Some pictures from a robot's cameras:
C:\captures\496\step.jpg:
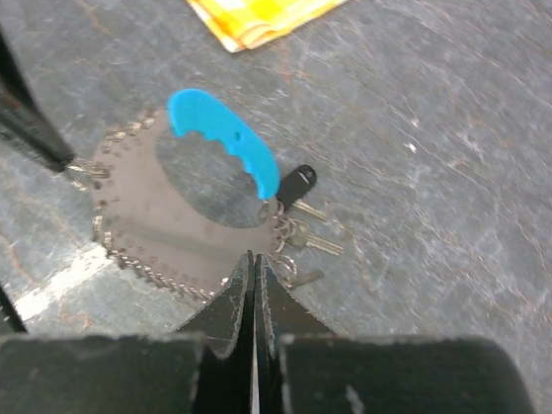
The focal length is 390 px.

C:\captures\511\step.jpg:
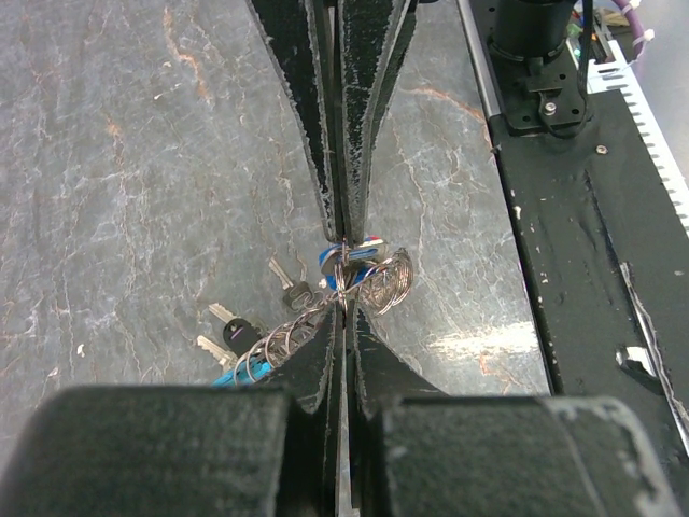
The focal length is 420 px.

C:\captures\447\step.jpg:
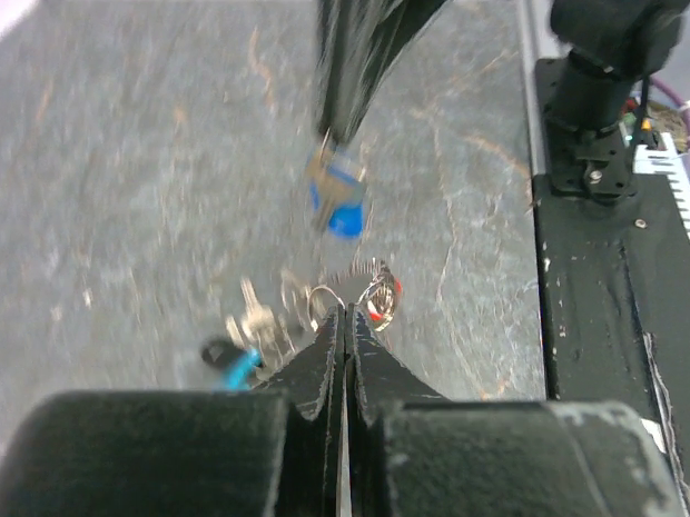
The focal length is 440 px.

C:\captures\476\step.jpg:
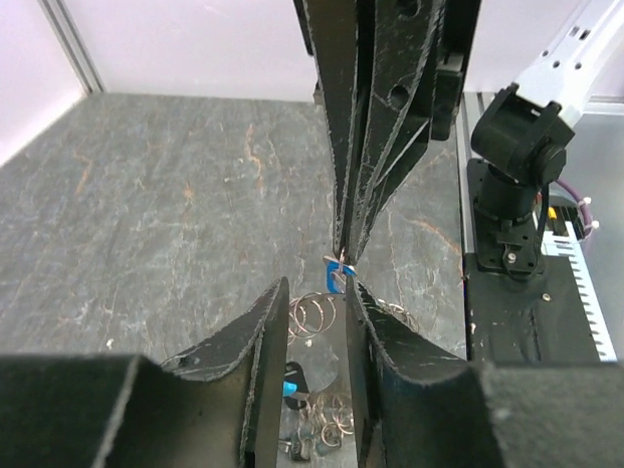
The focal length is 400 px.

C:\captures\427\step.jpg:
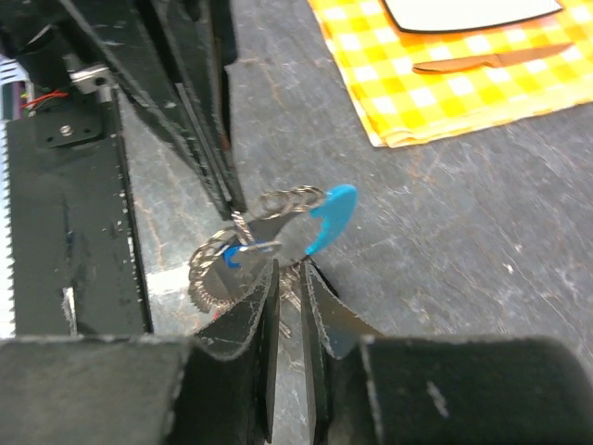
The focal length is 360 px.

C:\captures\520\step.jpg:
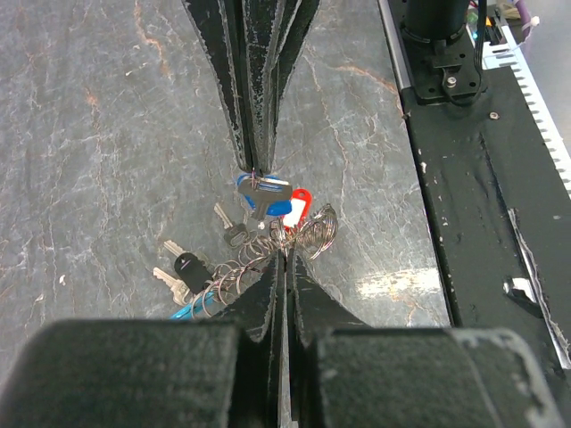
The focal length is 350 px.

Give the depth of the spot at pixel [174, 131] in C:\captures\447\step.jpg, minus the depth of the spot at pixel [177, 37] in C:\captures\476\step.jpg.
-25.7cm
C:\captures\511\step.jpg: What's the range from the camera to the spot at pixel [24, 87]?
48.0cm
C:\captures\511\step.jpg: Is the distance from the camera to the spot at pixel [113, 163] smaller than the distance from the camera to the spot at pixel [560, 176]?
no
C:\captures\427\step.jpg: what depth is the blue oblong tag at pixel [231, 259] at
17.7cm
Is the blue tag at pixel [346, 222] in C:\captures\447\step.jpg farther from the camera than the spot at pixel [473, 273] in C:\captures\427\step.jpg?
no
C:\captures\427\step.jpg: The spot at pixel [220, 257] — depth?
17.7cm
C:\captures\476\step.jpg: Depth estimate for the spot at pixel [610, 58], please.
34.4cm
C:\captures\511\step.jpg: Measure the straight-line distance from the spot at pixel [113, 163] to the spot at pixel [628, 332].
46.3cm
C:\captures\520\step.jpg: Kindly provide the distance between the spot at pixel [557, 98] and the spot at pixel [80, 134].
51.5cm
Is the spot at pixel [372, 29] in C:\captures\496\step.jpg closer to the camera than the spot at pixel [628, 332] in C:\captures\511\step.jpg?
no
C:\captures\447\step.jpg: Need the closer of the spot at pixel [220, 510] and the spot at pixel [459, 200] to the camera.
the spot at pixel [220, 510]
